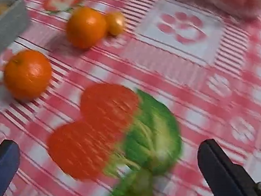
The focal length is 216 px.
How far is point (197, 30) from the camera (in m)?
0.19
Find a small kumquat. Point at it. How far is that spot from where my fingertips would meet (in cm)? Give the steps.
Where the fingertips would meet: pixel (109, 140), depth ≈ 12.9 cm
Small kumquat: pixel (115, 23), depth ≈ 18.1 cm
Forward = object depth − fingertip depth = 18.1 − 12.9 = 5.2 cm
Right of the fingertips ≈ 0.5 cm
Down from the fingertips ≈ -8.6 cm
Total distance = √(forward² + right² + down²) = √(5.2² + 0.5² + (-8.6)²) = 10.1 cm
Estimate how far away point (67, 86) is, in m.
0.17
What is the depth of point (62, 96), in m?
0.16
